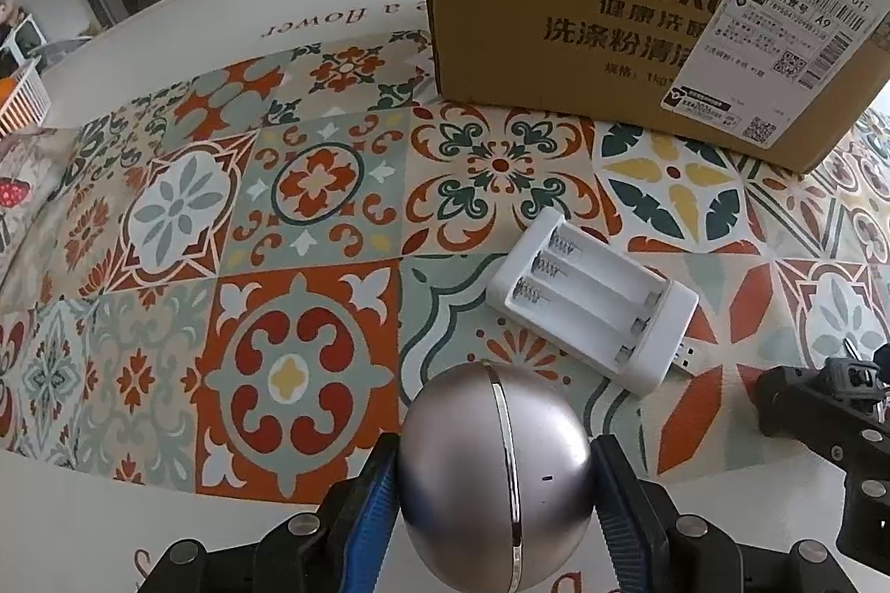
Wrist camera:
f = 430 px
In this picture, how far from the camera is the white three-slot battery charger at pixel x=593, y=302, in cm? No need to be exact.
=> 17 centimetres.
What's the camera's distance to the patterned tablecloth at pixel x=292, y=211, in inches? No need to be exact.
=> 7 inches.
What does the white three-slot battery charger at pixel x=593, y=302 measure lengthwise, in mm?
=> 76 millimetres.
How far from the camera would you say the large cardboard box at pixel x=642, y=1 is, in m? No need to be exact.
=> 0.13 metres.
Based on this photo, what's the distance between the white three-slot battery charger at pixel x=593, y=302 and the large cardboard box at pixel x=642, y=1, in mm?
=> 136 millimetres.
